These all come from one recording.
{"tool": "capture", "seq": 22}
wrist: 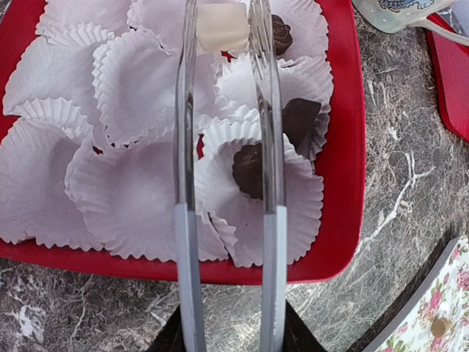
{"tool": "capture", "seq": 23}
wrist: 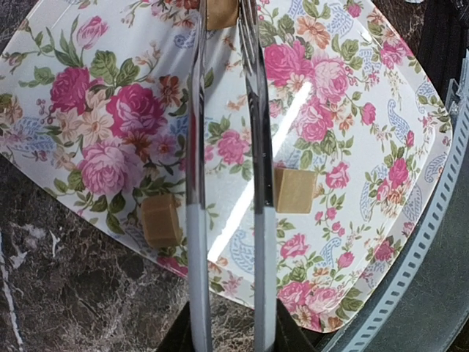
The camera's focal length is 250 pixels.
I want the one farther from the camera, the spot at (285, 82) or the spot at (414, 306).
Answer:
spot at (414, 306)
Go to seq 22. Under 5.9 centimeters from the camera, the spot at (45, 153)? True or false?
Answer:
false
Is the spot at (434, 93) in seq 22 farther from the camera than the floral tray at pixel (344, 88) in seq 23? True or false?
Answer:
true
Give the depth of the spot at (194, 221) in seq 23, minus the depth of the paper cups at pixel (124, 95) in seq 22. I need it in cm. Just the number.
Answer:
-4.8
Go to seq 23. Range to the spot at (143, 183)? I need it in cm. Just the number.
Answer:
12.8
